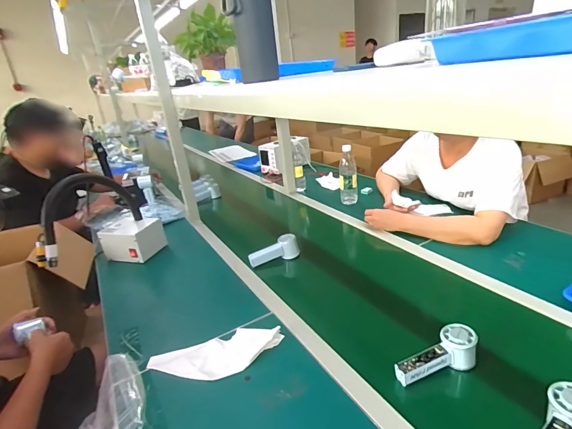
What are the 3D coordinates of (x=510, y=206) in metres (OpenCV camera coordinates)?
(0.645, -0.022, 1.030)

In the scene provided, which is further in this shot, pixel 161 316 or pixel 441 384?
pixel 161 316

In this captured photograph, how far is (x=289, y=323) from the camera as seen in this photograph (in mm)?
783

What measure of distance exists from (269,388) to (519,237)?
2.706 ft

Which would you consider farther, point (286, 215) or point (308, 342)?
point (286, 215)

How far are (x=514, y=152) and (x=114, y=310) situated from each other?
1145mm

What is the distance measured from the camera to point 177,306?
3.071ft

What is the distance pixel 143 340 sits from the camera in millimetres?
814

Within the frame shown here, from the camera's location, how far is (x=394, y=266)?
1.424 meters

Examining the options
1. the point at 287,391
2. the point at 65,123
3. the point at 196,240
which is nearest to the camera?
the point at 287,391

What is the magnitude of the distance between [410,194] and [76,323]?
49.72 inches

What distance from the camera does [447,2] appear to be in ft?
2.059

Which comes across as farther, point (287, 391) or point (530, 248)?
point (530, 248)

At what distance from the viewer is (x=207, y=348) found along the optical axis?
73.6 cm

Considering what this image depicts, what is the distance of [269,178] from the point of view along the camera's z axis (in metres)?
1.914

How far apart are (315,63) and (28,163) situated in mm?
1329

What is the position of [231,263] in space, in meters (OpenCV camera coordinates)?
(-0.166, 0.149, 1.091)

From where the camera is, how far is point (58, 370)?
75.4 centimetres

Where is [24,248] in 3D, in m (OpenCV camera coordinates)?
(-0.700, 0.091, 0.960)

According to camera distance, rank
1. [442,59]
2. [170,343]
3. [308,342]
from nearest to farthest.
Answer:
1. [442,59]
2. [308,342]
3. [170,343]

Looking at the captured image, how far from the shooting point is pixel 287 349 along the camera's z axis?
71.2cm

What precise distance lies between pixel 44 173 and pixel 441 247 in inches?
69.40

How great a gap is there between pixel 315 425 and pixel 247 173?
5.278 feet
